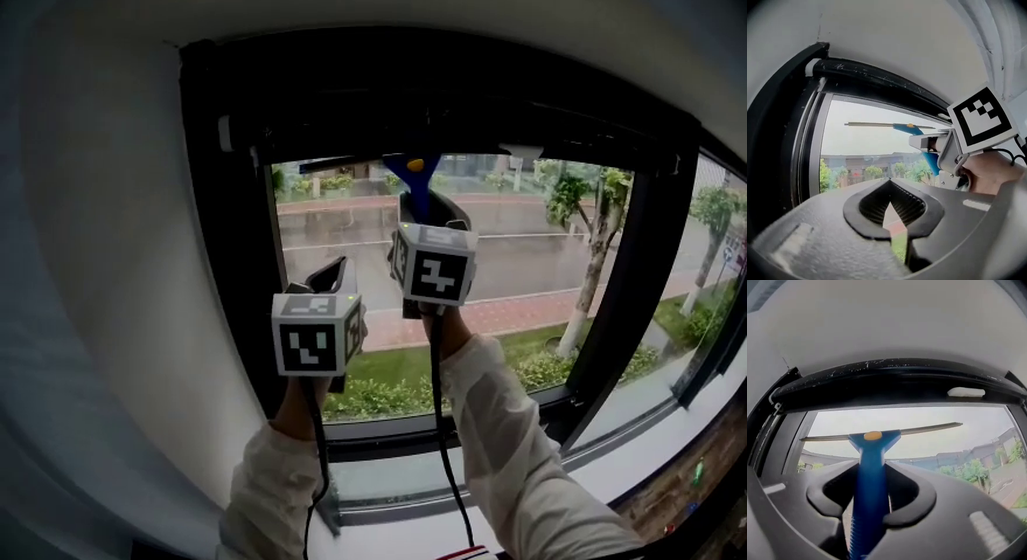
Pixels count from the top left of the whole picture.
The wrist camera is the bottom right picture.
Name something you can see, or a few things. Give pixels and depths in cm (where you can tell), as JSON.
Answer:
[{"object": "small white clip", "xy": [967, 393]}, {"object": "window glass", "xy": [965, 441]}, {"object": "blue-handled squeegee", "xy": [866, 475], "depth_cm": 7.9}]

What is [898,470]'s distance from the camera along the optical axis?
0.241 ft

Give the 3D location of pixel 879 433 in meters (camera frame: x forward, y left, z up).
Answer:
(0.122, 0.010, -0.019)

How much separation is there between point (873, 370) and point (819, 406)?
0.093 m

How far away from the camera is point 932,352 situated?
19.4 centimetres

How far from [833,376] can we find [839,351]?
0.147 metres

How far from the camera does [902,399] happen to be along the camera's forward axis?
0.110m

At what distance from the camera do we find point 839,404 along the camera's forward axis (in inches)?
4.17

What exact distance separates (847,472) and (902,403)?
9.6 centimetres

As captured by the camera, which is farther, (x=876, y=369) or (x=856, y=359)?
(x=856, y=359)

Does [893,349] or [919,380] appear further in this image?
[893,349]

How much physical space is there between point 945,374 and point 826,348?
0.883 ft

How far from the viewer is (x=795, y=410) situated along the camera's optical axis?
0.354 feet

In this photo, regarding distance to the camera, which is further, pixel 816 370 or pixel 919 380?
pixel 816 370

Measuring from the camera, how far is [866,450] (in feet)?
0.338

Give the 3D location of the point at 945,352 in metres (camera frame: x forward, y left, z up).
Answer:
(0.191, -0.167, 0.181)

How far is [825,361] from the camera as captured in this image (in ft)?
0.604

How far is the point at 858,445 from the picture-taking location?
0.355 ft
